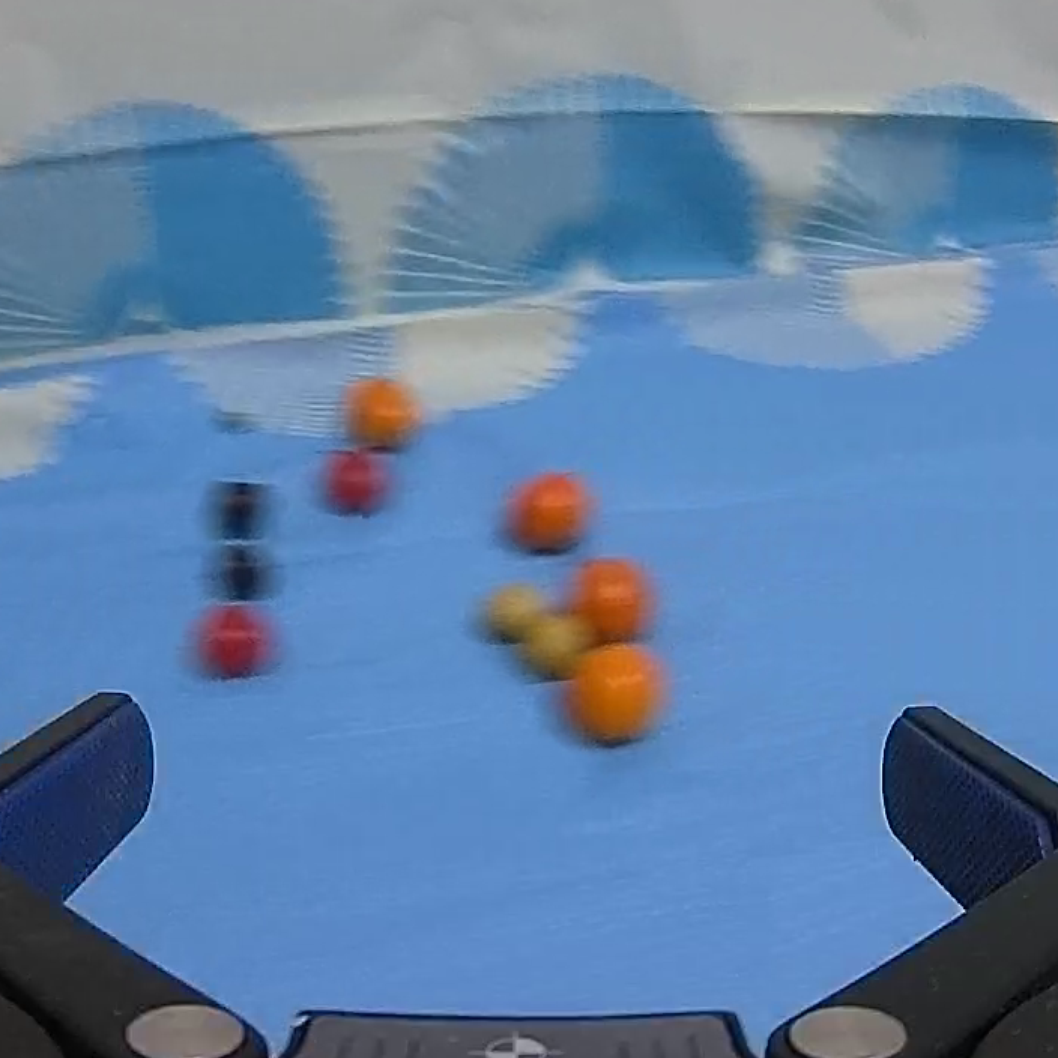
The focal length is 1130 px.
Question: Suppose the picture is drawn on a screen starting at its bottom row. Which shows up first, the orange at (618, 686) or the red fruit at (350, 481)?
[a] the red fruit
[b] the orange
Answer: b

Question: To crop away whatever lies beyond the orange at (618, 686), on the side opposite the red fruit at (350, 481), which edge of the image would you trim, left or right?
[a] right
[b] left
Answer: a

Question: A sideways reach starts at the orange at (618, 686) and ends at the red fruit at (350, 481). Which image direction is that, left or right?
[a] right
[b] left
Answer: b

